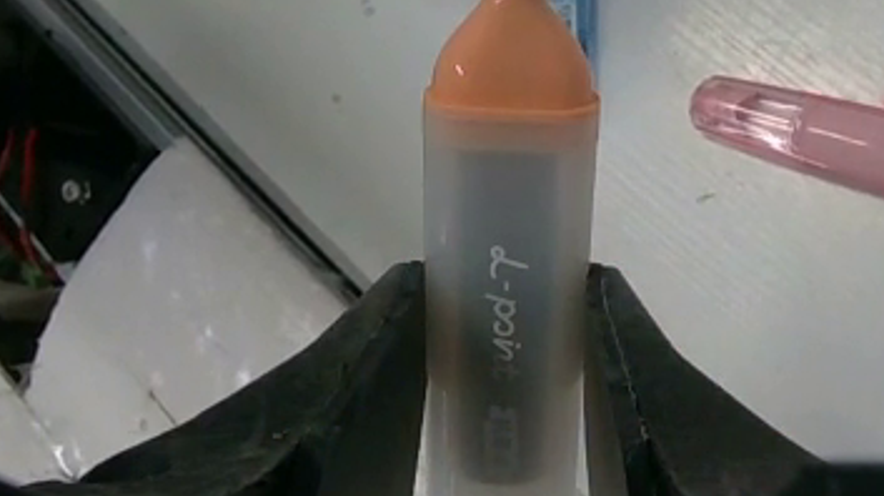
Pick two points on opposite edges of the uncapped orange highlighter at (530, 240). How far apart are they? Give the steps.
True size ~ 2.2 cm
Endpoints: (426, 240), (589, 240)
Apparent size = 589 - 426 = 163 px
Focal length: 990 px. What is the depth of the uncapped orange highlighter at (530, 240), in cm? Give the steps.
Depth = focal length * true size / apparent size = 990 * 2.2 / 163 = 13.4 cm
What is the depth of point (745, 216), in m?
0.337
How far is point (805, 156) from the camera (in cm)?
32.4
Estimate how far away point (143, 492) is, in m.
0.066
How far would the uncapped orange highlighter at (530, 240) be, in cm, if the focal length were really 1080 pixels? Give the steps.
Depth = focal length * true size / apparent size = 1080 * 2.2 / 163 = 14.6 cm
